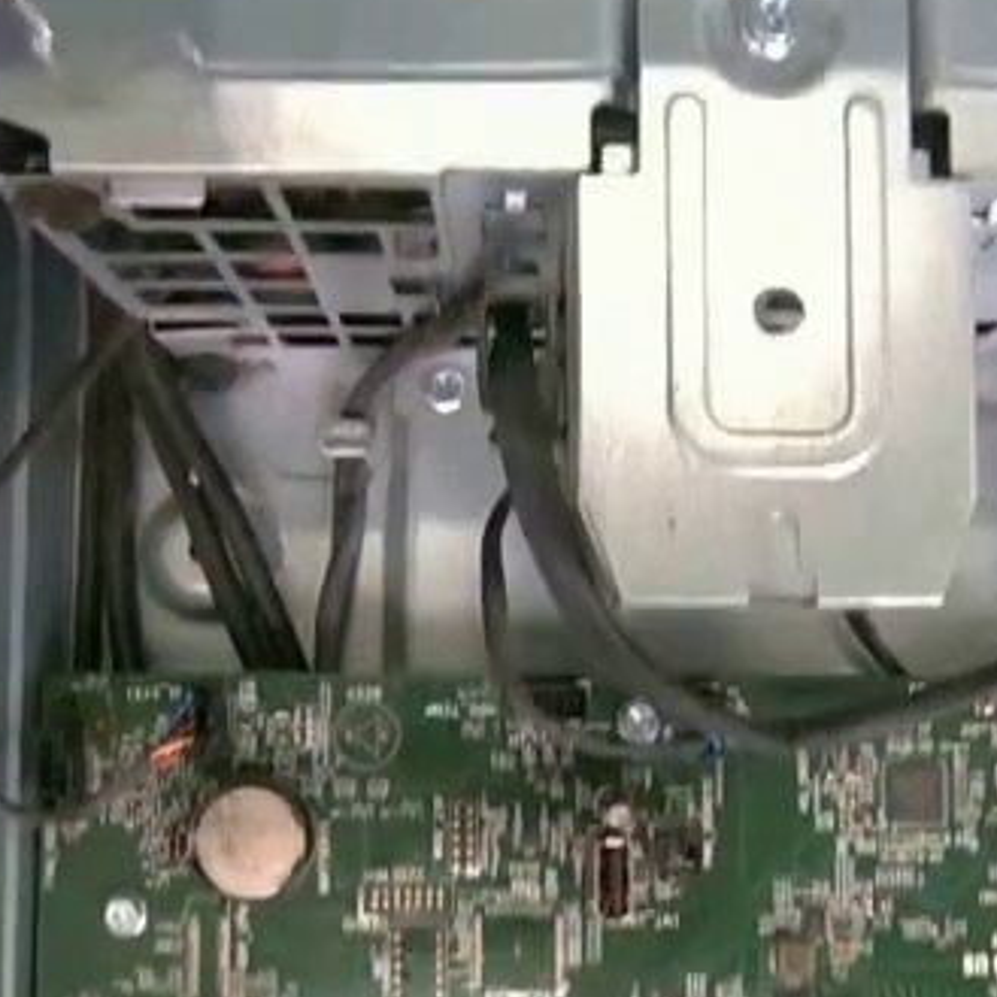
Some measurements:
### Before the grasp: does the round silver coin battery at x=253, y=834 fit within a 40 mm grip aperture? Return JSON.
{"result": true}

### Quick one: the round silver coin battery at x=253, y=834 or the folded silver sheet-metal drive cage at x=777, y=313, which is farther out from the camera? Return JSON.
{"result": "round silver coin battery"}

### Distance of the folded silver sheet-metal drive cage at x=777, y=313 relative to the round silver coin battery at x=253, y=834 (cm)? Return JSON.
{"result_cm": 13.1}

